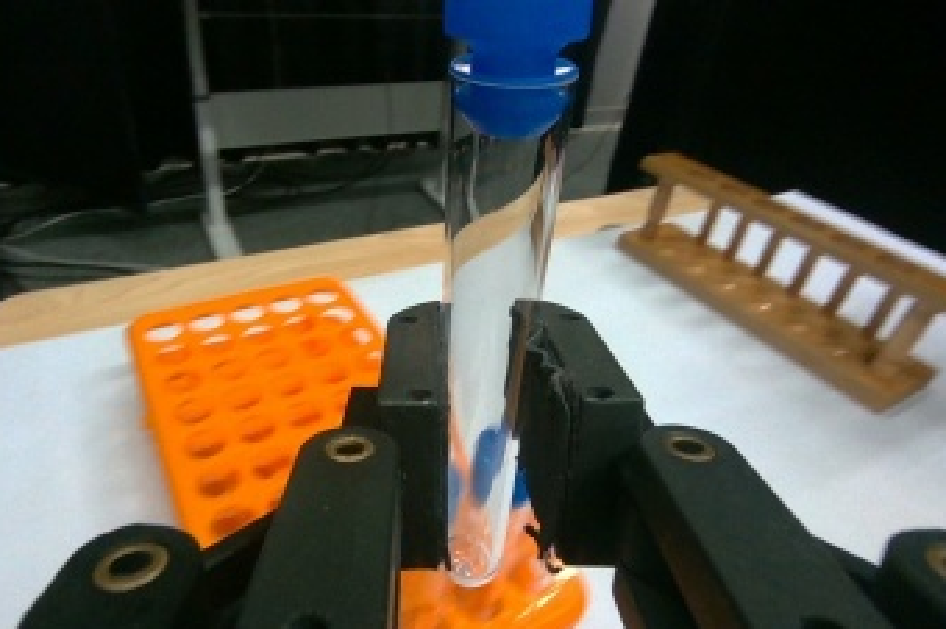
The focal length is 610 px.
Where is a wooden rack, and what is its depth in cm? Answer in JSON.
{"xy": [738, 271], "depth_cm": 49.8}
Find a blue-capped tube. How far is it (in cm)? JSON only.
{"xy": [513, 82], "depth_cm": 5.7}
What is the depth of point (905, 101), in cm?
103.4
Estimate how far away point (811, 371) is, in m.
0.417
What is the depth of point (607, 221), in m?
0.637
